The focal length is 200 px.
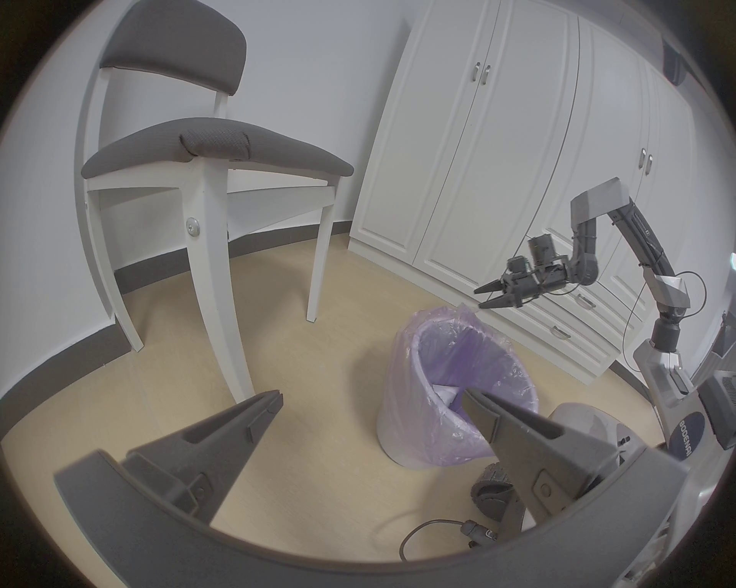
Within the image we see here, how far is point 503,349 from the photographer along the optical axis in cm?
31.5

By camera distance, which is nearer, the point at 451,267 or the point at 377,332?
the point at 377,332

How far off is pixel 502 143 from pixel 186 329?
124.0 centimetres

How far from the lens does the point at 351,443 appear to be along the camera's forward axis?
333 mm

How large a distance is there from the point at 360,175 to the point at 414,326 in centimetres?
123.5

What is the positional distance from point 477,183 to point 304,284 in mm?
810

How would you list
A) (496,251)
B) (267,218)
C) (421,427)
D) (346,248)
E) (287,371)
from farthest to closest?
(346,248) > (496,251) > (287,371) > (421,427) > (267,218)

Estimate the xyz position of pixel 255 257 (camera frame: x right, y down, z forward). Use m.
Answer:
(-0.497, -0.166, 0.805)

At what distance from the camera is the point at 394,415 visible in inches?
10.10

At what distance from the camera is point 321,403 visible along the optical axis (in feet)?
1.28

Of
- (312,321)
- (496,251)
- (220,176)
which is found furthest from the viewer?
(496,251)

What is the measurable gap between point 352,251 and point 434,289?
50.7 centimetres

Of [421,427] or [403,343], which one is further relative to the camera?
[403,343]

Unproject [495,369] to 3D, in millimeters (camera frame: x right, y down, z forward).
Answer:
(241, 141, 318)

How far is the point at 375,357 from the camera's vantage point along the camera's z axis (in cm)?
54.2

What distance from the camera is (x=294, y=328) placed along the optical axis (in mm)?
546

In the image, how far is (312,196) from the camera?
0.29 metres

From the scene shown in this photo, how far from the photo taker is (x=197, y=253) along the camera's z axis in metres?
0.12

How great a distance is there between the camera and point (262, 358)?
1.424 feet

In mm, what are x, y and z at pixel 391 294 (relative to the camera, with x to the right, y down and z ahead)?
(108, 0, 858)

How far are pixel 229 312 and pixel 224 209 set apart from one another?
97mm

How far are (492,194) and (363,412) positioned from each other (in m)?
0.89

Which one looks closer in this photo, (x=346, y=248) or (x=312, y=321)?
(x=312, y=321)
